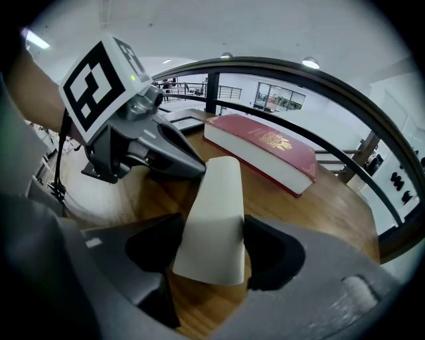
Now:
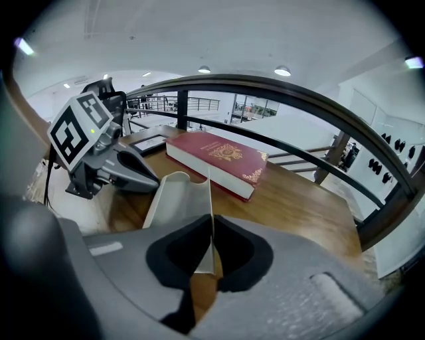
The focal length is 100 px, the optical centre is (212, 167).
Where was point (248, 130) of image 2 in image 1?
[285, 119]
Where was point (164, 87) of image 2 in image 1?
[192, 69]
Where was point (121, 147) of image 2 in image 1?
[160, 119]
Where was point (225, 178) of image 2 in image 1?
[279, 169]
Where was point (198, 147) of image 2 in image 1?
[244, 131]
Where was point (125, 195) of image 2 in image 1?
[159, 181]
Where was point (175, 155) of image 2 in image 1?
[215, 138]
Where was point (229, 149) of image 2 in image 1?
[276, 138]
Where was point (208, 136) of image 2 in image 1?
[249, 121]
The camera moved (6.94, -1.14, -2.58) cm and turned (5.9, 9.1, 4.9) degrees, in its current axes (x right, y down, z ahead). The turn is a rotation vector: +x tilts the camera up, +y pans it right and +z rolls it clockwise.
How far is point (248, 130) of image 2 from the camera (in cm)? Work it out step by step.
In image 1: (285, 119)
Lens distortion: too large to triangulate
Depth ≈ 42.4 cm
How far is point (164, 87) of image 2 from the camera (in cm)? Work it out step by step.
In image 1: (192, 69)
Lens distortion: too large to triangulate
Depth ≈ 52.8 cm
